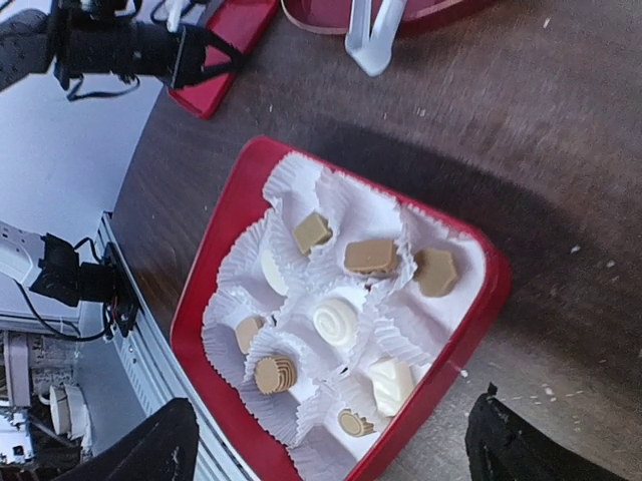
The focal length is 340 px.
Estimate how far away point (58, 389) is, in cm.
55.4
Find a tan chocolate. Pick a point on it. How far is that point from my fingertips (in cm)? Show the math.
Where the fingertips would meet: pixel (331, 420), depth ≈ 9.2 cm
Tan chocolate: pixel (435, 275), depth ≈ 17.3 cm
Forward = object depth − fingertip depth = 17.3 − 9.2 = 8.1 cm
Right of the fingertips ≈ 5.6 cm
Down from the fingertips ≈ -3.5 cm
Distance = √(forward² + right² + down²) = √(8.1² + 5.6² + (-3.5)²) = 10.5 cm
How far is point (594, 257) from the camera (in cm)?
13.7
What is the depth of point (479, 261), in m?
0.165
